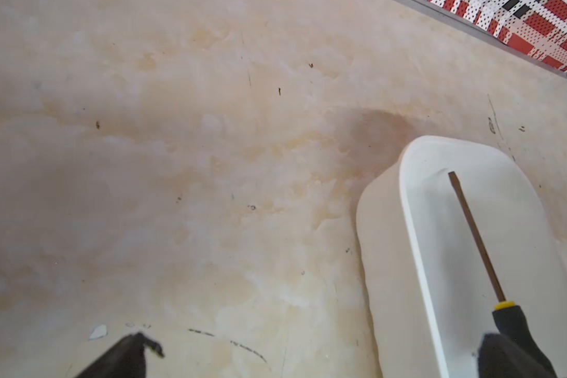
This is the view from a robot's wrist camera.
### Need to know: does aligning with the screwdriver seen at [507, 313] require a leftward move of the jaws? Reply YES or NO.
NO

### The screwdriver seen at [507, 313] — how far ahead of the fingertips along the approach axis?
9.6 cm

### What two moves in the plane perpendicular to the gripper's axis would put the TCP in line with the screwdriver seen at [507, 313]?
right by 13.1 cm; down by 9.9 cm

